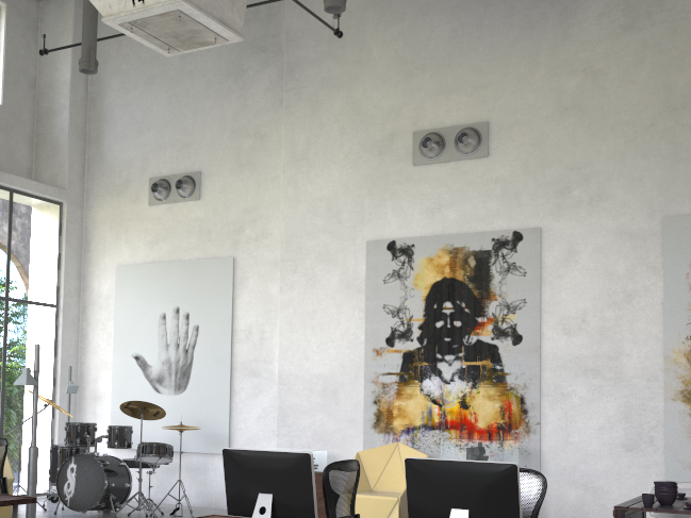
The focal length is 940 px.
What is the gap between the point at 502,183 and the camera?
1215 cm

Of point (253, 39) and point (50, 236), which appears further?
point (50, 236)

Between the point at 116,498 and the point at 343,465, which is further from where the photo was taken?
the point at 116,498

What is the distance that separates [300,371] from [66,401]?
4.60 m

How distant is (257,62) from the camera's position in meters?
14.7

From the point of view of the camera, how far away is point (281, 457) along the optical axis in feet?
20.2

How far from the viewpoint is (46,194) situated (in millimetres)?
15098

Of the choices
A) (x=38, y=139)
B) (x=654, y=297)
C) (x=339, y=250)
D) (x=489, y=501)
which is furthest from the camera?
(x=38, y=139)

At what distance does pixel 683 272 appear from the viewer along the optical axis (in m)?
11.0

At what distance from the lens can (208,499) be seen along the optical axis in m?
13.9

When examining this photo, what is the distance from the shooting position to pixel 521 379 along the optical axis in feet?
38.2

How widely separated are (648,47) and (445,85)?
98.8 inches

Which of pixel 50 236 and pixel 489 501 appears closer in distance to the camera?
pixel 489 501

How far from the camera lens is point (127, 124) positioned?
1572cm

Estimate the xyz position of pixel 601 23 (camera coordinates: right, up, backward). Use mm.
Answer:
(3065, 2820, -11910)

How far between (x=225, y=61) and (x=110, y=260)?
376 centimetres

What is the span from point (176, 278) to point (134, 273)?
0.86 meters

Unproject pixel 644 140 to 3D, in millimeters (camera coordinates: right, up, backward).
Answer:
(3484, 1362, -11460)

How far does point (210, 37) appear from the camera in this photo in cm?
1090

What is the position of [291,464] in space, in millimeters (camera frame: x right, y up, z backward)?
(-358, -1363, -6117)

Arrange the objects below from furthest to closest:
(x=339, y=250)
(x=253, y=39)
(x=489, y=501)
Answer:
(x=253, y=39) > (x=339, y=250) > (x=489, y=501)

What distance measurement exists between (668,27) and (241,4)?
4985mm

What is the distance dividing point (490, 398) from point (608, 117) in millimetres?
3666
